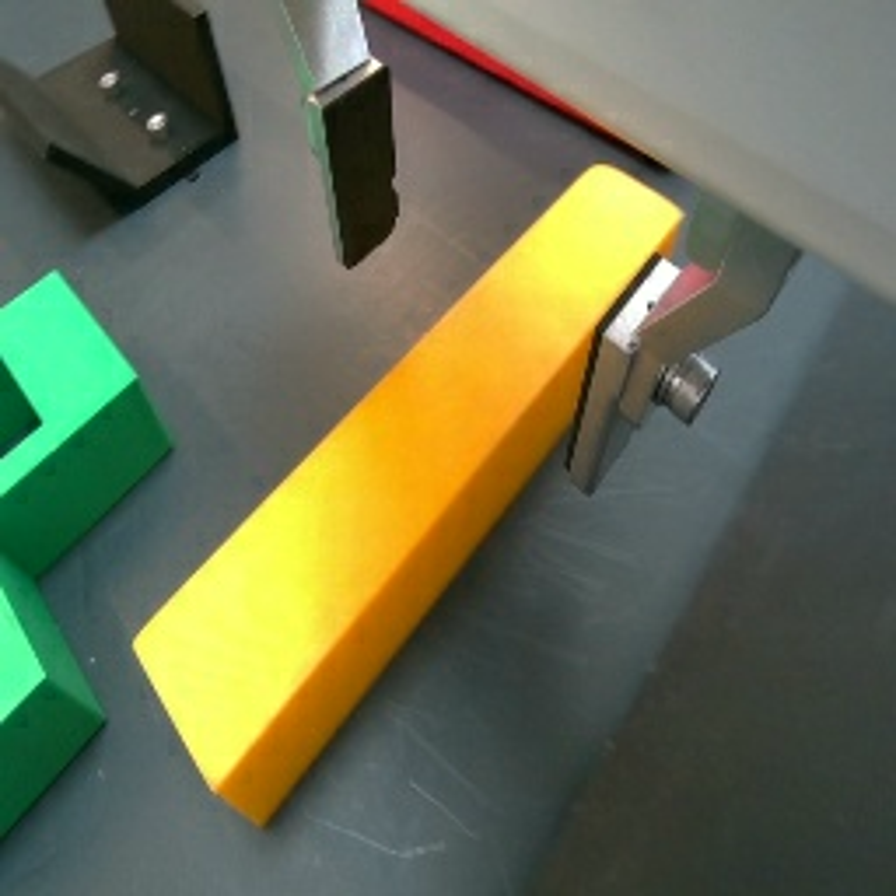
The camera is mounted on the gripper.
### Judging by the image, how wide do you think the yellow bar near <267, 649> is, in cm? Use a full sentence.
The yellow bar near <267, 649> has a width of 5.0 centimetres.

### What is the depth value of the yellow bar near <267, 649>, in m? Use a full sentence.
From the lens, the yellow bar near <267, 649> is about 0.128 metres away.

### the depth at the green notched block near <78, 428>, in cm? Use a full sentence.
Relative to the camera, the green notched block near <78, 428> sits at a depth of 16.9 centimetres.

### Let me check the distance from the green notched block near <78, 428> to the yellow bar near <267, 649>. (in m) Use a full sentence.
The estimated distance from the yellow bar near <267, 649> to the green notched block near <78, 428> is 0.091 metres.

